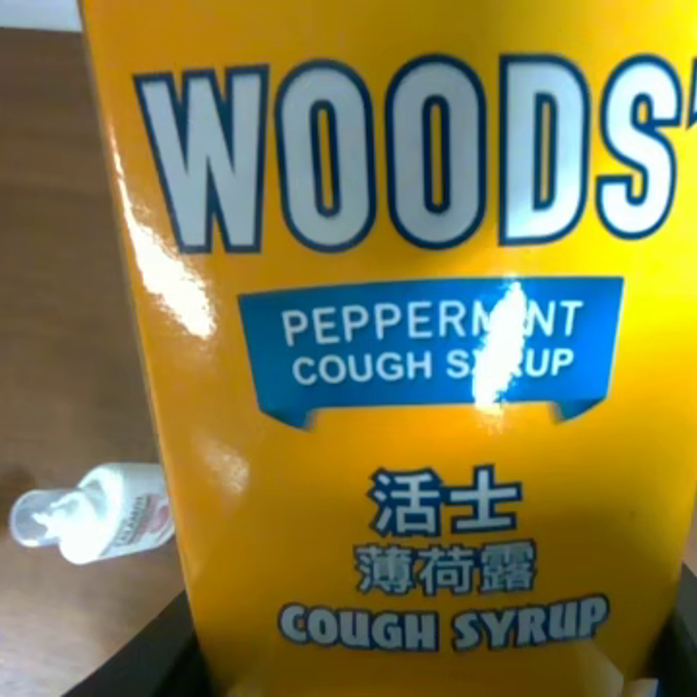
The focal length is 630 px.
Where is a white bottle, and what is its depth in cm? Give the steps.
Pixel: (107, 519)
Edge pixels: (82, 481), (98, 558)
Apparent size = √((98 - 82)² + (558 - 481)²) = 79 px
Actual size ≈ 4.9 cm
Distance = focal length · actual size / apparent size = 630 · 4.9 / 79 = 39.1 cm
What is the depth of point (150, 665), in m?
0.06
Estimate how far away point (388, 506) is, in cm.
6.2
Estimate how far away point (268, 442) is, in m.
0.06
